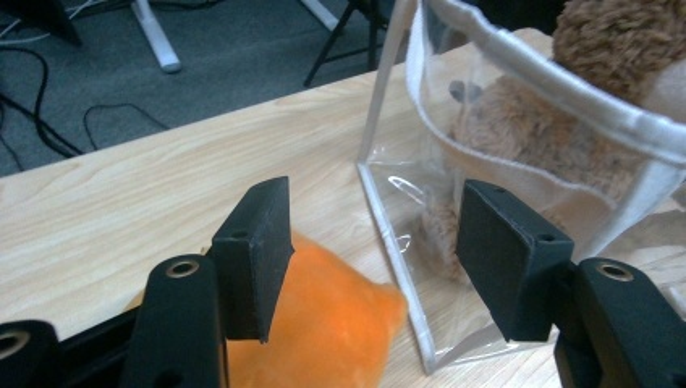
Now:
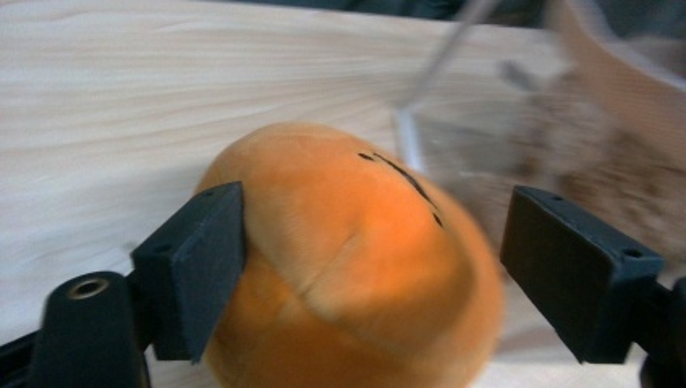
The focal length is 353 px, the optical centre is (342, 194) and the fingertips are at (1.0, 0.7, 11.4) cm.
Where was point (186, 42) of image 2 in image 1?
[179, 165]
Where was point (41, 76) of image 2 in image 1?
[84, 228]
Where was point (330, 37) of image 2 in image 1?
[291, 119]
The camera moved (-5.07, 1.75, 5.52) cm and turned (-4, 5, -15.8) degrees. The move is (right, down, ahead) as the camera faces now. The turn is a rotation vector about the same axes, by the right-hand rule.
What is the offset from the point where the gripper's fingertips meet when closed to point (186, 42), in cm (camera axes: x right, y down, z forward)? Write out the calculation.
In image 1: (179, 165)
Lens distortion: small
With the camera's turn undone = (179, 165) rotated by (4, -5, 15.8) degrees = (157, 88)
Shift in y = 88 - 42 = 46 px
Pixels from centre = 88 - 194 = -106 px
Depth = (focal length * move down - pixels from centre * move ahead) / shift = (353 * 1.75 - (-106) * 5.52) / 46 = (617.75 - (-585.12)) / 46 = 1202.87 / 46 = 26.1 cm
Right of the camera ≈ -11.7 cm
Down from the camera ≈ -11.4 cm
From the fingertips = (right, down, depth) - fingertips = (-11.7, -11.4, 26.1) - (1.0, 0.7, 11.4) = (-12.7, -12.1, 14.7) cm
If I closed now, would that point be between the fingertips? no
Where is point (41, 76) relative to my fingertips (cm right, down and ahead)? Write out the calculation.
In image 1: (84, 228)
Lens distortion: small
With the camera's turn undone = (84, 228) rotated by (4, -5, 15.8) degrees = (37, 124)
Shift in y = 124 - 76 = 48 px
Pixels from centre = 124 - 194 = -70 px
Depth = (focal length * move down - pixels from centre * move ahead) / shift = (353 * 1.75 - (-70) * 5.52) / 48 = (617.75 - (-386.4)) / 48 = 1004.15 / 48 = 20.9 cm
Right of the camera ≈ -18.1 cm
Down from the camera ≈ -7.0 cm
From the fingertips = (right, down, depth) - fingertips = (-18.1, -7.0, 20.9) - (1.0, 0.7, 11.4) = (-19.1, -7.7, 9.5) cm
If I closed now, would that point be between the fingertips? no
